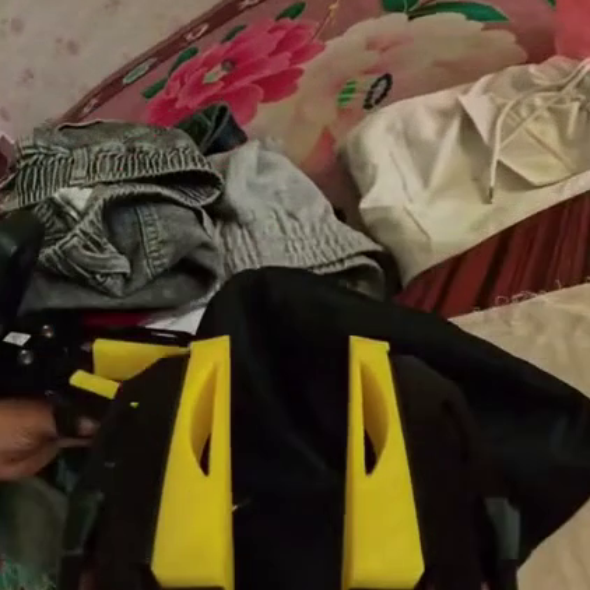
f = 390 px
**Question:** What's the distance to the spot at pixel [161, 147] from the camera position? Tell me briefly.
**Answer:** I'd say 36.2 centimeters.

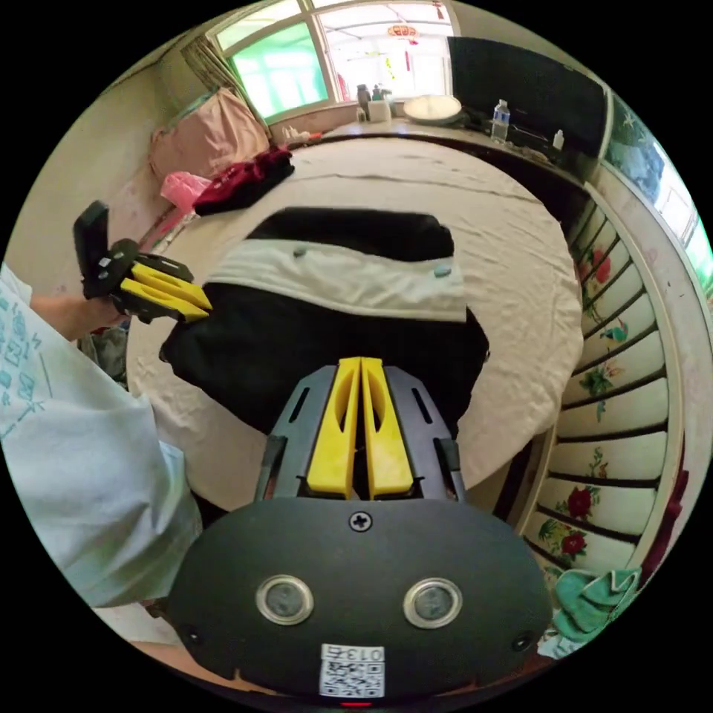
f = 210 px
**Question:** What's the distance to the spot at pixel [445, 528] from the camera position? Tell me briefly.
**Answer:** I'd say 4.1 centimeters.

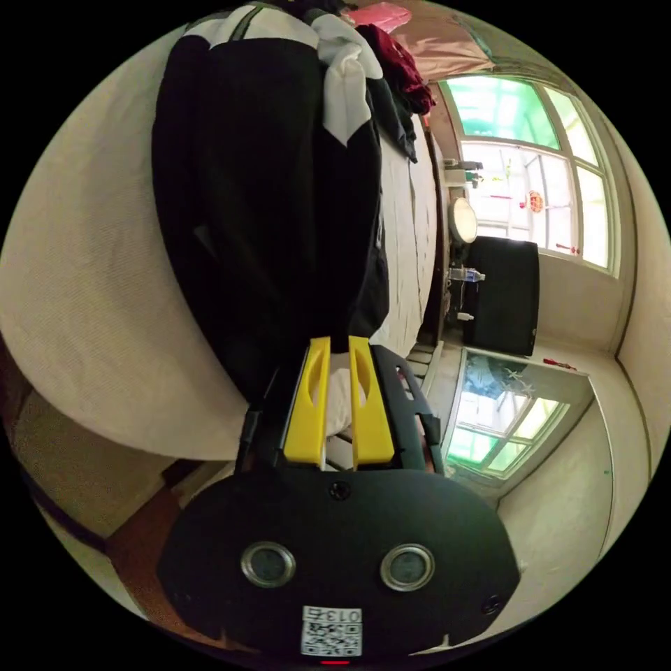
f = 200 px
**Question:** What's the distance to the spot at pixel [506, 298] from the camera position? Tell me briefly.
**Answer:** I'd say 104.8 centimeters.

